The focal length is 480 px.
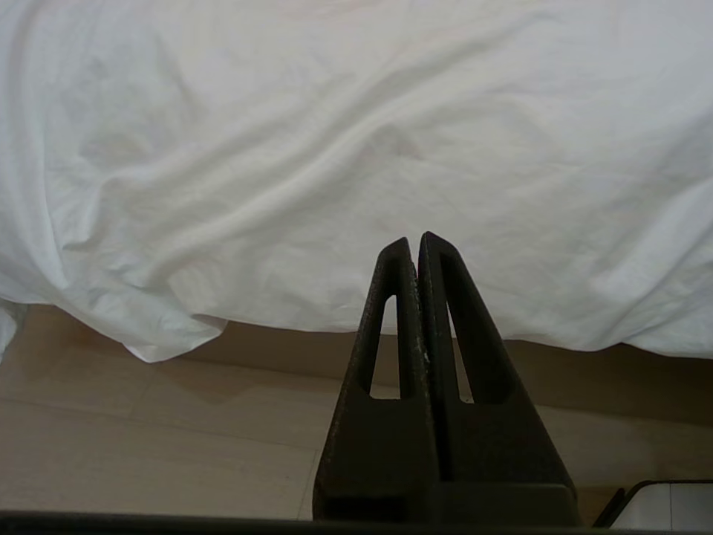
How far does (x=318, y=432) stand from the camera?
2.658ft

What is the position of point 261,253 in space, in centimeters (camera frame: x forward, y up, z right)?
(40.8, 1.1, -7.8)

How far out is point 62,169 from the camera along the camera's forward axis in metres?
0.445

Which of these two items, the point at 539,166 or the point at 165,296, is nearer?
the point at 539,166

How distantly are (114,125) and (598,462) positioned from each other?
2.601 feet

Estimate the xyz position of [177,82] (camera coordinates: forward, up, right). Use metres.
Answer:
(0.408, 0.152, -0.146)

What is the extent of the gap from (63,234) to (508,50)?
40.5cm

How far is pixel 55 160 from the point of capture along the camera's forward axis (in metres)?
0.444

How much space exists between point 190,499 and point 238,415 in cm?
14.4

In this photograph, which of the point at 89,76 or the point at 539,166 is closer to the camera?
the point at 539,166

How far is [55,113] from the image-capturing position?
44.0 cm

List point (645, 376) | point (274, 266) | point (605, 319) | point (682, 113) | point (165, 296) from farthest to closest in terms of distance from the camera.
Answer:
point (645, 376) → point (165, 296) → point (274, 266) → point (605, 319) → point (682, 113)

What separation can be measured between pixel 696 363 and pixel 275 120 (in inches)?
30.61

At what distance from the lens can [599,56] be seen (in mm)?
336

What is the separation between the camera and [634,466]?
0.739 metres

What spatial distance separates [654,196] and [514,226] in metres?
0.098

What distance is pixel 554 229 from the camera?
13.49 inches

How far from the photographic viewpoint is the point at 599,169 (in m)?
0.329

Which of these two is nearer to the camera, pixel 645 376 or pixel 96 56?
pixel 96 56

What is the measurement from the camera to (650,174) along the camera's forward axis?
328 millimetres

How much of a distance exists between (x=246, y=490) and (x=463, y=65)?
70.4 cm

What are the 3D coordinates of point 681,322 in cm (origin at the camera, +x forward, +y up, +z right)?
(39.1, -4.5, 26.7)

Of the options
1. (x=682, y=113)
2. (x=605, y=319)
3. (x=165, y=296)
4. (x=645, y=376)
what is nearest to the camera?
(x=682, y=113)
